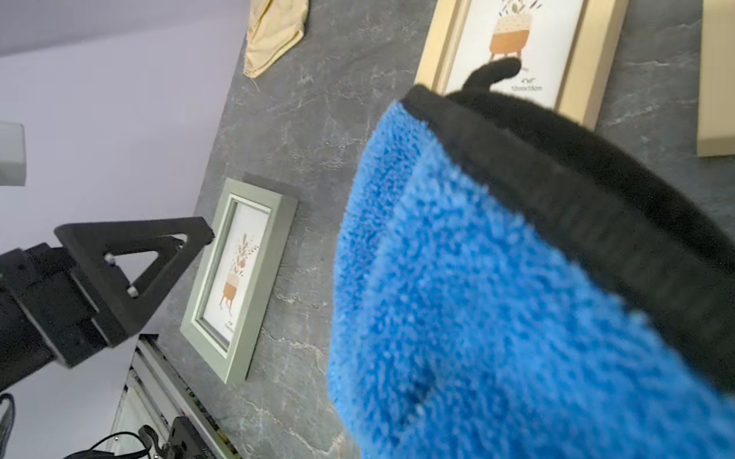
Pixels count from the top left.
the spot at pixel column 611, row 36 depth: 21.5 cm.
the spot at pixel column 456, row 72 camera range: 29.2 cm.
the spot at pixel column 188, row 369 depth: 53.8 cm.
